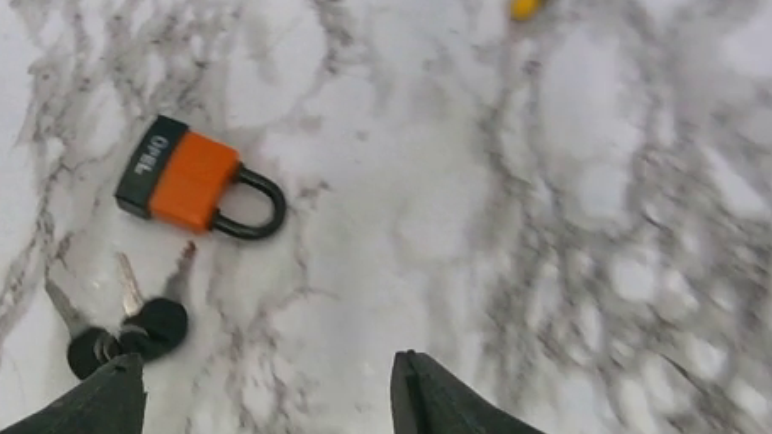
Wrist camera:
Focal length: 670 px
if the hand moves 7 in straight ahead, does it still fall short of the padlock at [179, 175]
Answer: No
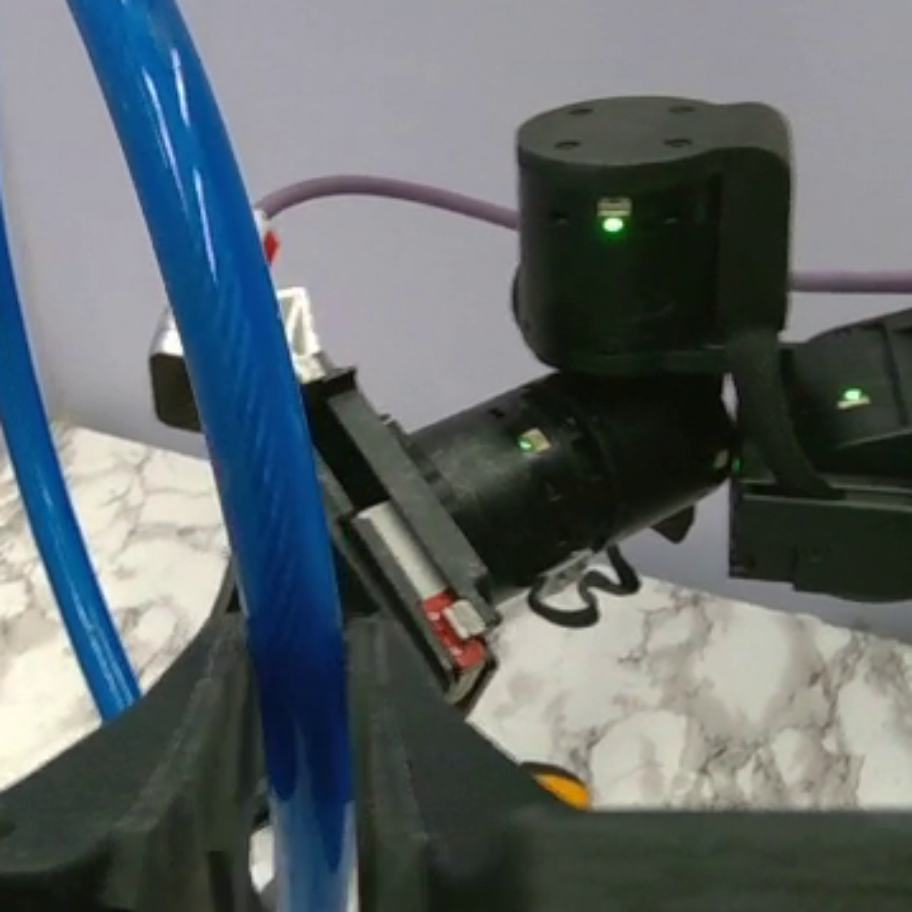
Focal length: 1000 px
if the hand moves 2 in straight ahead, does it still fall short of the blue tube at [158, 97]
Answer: No
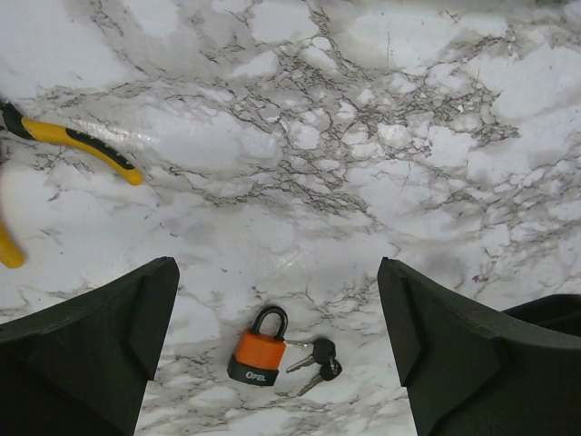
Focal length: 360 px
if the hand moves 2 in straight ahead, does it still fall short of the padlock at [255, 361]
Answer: No
